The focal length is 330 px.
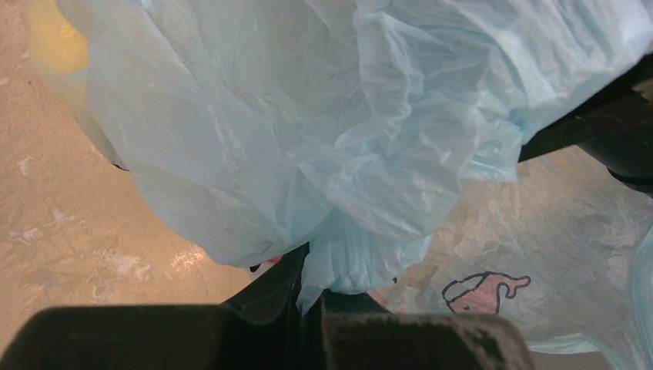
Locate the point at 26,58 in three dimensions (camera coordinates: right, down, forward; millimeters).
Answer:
(-186, -78, 200)

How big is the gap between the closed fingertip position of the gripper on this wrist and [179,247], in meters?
0.152

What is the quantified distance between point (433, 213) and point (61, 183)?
24.4 centimetres

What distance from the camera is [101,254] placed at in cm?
23.8

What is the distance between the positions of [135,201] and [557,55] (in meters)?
0.255

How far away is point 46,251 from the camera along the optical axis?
0.744ft

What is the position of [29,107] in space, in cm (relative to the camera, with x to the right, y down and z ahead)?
(-19.0, -5.0, 20.5)

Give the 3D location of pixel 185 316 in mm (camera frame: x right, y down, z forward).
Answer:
(-15, 13, 33)

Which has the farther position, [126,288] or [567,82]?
[126,288]

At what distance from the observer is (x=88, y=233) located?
0.761 ft

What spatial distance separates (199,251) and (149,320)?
0.799ft

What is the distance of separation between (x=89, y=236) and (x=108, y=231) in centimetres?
1.3

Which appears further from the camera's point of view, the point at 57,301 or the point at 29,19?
the point at 57,301

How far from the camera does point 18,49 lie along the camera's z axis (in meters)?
0.197

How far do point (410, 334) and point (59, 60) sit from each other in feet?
0.850

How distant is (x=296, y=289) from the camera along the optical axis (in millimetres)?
90

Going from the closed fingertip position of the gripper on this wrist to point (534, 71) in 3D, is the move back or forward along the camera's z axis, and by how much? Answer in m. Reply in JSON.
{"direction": "back", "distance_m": 0.052}

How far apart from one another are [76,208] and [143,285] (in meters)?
0.073

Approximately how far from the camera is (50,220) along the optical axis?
223 mm

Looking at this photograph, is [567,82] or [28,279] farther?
[28,279]

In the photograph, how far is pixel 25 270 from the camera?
22.6 cm

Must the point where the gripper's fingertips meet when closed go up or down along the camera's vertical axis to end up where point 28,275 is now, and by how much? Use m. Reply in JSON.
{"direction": "down", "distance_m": 0.037}

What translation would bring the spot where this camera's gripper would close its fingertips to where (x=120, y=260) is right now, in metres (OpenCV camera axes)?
(-0.148, 0.030, 0.094)

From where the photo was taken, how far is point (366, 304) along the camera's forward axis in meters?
0.079

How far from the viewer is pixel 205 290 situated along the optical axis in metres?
0.266

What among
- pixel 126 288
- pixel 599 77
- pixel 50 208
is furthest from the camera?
pixel 126 288

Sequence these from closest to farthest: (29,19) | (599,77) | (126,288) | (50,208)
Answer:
1. (599,77)
2. (29,19)
3. (50,208)
4. (126,288)
